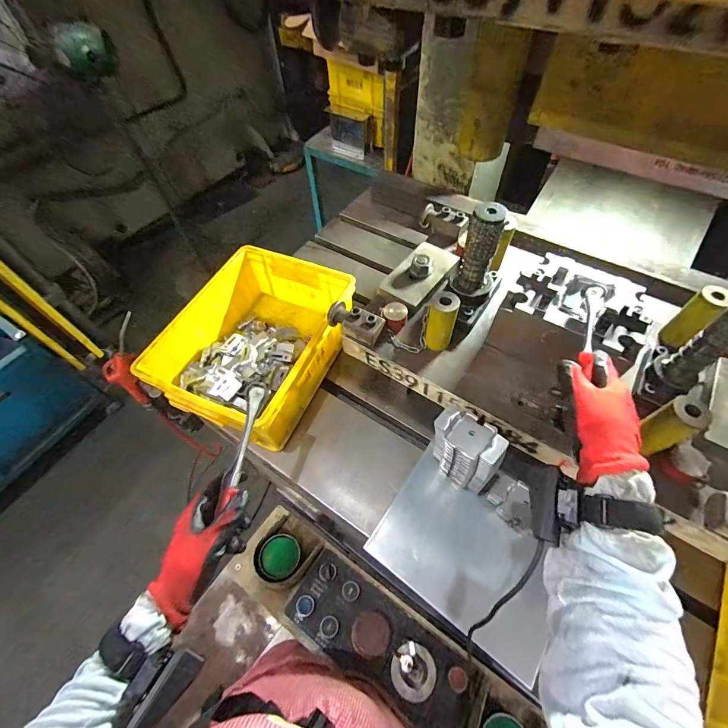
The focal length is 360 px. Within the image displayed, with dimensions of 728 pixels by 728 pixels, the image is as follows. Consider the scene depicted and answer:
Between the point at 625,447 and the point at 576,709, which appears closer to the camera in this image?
the point at 576,709

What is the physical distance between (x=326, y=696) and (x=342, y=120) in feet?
5.160

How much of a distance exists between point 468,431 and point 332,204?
1442 mm

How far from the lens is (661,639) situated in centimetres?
25.3

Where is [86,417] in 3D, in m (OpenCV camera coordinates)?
(-1.325, 0.254, 1.713)

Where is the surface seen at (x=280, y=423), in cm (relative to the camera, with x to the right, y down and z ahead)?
(-13.8, 9.9, 59.3)

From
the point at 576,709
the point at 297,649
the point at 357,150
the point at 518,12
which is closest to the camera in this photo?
the point at 518,12

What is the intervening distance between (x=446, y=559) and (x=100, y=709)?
0.418 meters

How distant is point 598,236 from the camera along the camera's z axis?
106.9 centimetres

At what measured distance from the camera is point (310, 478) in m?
0.605

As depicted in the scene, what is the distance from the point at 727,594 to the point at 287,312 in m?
0.862

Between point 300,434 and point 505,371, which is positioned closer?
point 505,371

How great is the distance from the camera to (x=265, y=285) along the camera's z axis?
2.679ft

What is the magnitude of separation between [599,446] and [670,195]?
1.100 m

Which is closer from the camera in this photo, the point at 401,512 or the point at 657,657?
the point at 657,657

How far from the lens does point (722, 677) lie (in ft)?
1.429

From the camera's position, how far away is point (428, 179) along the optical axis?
3.180 feet

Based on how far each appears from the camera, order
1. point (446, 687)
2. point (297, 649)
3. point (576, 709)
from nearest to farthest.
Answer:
point (576, 709)
point (446, 687)
point (297, 649)

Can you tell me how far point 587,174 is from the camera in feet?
3.543

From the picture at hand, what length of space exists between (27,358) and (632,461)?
1.885m

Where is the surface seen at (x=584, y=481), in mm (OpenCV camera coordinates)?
(201, 107, 326)

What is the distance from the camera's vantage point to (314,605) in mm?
602

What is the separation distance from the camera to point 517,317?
0.510m
